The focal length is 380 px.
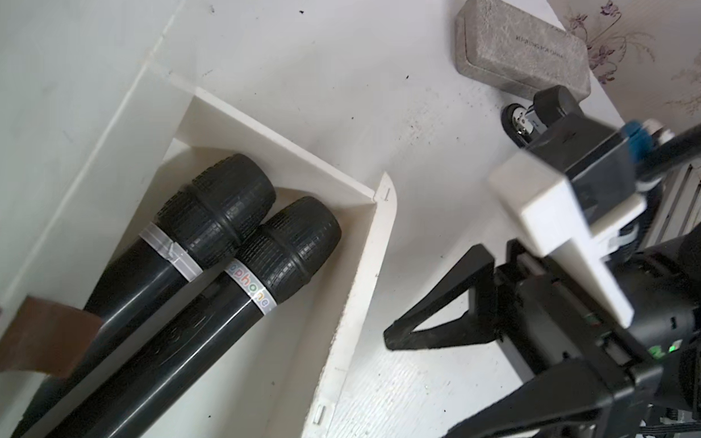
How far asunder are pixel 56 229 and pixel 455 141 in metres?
0.32

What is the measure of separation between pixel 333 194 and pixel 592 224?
0.15 m

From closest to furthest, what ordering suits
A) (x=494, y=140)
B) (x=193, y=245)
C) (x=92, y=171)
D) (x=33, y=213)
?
(x=33, y=213) → (x=92, y=171) → (x=193, y=245) → (x=494, y=140)

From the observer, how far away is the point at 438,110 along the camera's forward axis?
14.48 inches

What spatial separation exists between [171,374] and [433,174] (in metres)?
0.25

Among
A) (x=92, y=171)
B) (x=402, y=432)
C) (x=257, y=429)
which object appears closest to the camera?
(x=92, y=171)

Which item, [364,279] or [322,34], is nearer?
[364,279]

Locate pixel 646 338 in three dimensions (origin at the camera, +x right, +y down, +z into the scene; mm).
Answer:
(151, 57, 179)

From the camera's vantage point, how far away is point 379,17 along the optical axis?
36.6 cm

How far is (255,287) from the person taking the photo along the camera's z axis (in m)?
0.22

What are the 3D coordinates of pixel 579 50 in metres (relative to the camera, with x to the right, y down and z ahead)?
(0.257, -0.176, 0.418)

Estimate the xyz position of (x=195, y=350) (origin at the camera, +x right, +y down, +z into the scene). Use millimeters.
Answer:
(-83, 67, 211)

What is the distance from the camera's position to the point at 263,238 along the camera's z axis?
230 mm

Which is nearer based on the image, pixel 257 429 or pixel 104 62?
pixel 104 62

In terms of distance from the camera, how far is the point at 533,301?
0.19 metres

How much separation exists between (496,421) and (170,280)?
0.583 ft

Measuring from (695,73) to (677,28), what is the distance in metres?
0.06

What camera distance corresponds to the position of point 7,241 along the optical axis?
99mm

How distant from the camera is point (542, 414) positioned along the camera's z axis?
153 millimetres

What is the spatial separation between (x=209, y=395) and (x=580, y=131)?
24.3 cm

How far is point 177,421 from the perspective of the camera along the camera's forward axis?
9.17 inches

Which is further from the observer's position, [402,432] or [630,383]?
[402,432]

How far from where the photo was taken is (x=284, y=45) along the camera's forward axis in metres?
0.32
